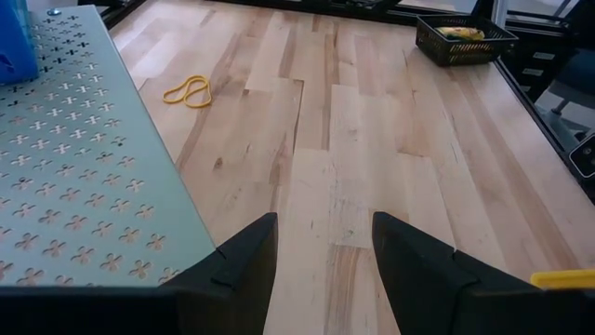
- depth from camera for pixel <281, 275>
Give it in mm.
- ~262 millimeters
- what is distance of pixel <79, 144> to the camera
Give it in mm.
- ~139 millimeters
- How long would a straight line from pixel <504, 36> to pixel <182, 278> be? Give it in mm.
- ~690 millimeters
- Report the point-to-point distance between pixel <206, 70> and pixel <191, 71>. Give it in mm.
- ~24 millimeters
- Looking at this photo, is pixel <456, 142> or pixel <206, 70> farther from where the picture was taken?
- pixel <206, 70>
- Taking 900 millimeters as the threshold, is pixel <504, 36> beyond it from the camera? True or false?
- false
